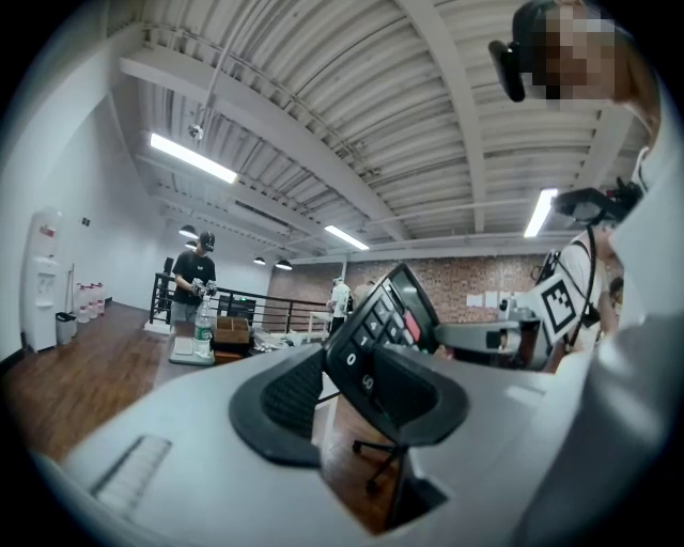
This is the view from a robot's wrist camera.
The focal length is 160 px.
Question: Locate a calculator with one point.
Answer: (393, 313)

